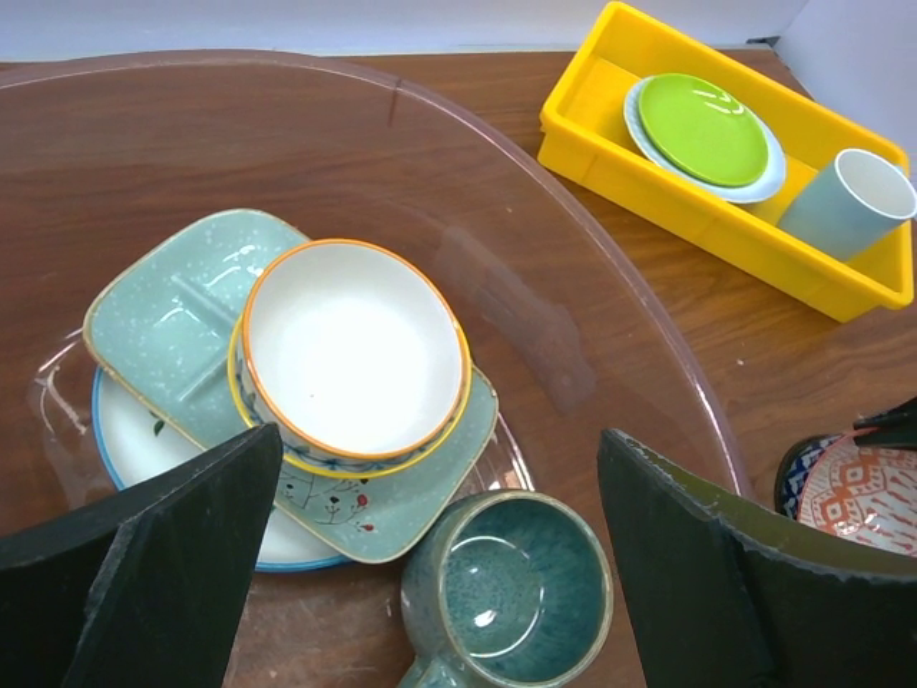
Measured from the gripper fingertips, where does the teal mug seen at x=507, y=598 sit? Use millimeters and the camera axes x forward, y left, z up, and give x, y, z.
186, -32, -126
